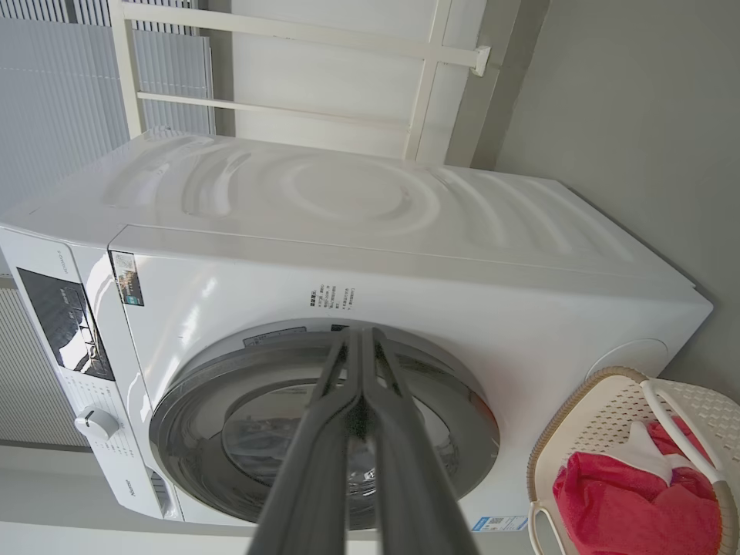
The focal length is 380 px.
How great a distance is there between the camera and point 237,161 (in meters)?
0.645

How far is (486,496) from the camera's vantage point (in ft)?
2.176

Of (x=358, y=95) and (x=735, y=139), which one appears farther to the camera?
(x=358, y=95)

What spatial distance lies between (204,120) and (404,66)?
650 mm

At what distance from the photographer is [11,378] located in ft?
5.186

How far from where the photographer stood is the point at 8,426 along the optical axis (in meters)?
1.732

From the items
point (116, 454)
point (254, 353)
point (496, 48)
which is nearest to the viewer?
point (254, 353)

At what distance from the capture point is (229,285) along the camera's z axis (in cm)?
40.4

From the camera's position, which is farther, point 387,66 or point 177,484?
point 387,66

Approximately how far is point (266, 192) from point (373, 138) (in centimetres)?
86.2

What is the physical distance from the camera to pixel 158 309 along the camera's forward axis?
417 mm

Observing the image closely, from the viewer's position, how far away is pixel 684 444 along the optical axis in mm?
338

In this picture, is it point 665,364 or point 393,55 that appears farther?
point 393,55

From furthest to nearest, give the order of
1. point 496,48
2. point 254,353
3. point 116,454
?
point 496,48
point 116,454
point 254,353

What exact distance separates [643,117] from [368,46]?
0.765m

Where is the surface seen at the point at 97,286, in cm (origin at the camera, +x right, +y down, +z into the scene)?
(-29.8, 0.9, 40.0)

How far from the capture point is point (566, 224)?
605mm

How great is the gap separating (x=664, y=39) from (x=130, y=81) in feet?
3.773

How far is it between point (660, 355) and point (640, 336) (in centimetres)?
5.4

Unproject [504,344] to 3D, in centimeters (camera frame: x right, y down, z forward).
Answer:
(16.3, 8.1, 46.8)

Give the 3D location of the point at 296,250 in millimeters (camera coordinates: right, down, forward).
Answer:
(-83, -31, 427)

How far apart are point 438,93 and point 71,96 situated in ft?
3.718

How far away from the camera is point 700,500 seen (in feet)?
1.196
